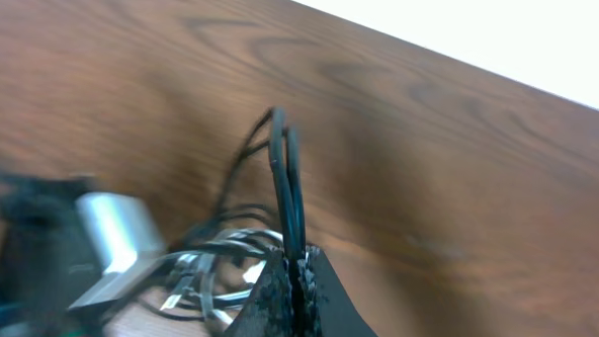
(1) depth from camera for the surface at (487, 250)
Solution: About 43.8 centimetres
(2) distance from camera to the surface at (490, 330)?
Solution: About 40.3 centimetres
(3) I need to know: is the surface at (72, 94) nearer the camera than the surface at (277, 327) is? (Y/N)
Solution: N
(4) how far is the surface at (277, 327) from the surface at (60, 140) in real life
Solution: About 40.9 centimetres
